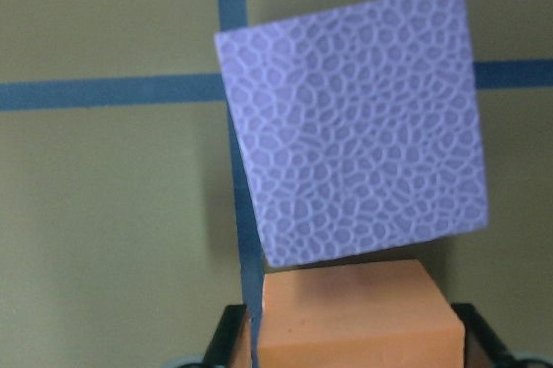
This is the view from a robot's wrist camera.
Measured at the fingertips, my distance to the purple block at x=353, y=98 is 3 inches.
